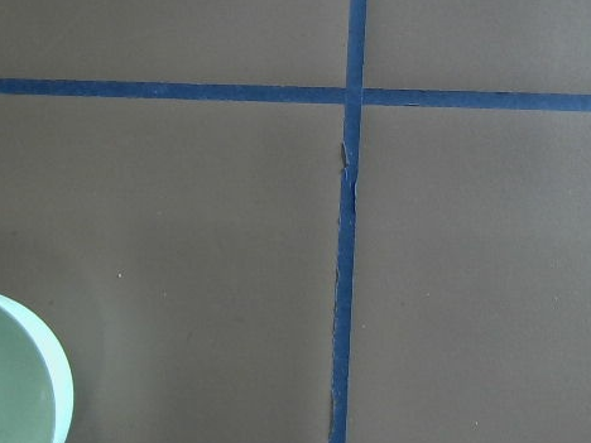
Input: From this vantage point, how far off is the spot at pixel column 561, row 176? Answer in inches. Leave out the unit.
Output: 13.2
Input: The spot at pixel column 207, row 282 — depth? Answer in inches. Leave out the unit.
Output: 14.3
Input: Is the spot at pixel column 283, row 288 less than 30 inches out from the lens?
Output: Yes.
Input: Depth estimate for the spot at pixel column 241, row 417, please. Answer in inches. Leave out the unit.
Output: 14.2
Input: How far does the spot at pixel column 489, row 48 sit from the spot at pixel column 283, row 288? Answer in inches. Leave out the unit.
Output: 7.5
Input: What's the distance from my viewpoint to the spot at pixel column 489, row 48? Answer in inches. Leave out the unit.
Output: 13.5
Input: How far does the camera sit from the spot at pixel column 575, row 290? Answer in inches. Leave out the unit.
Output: 13.2
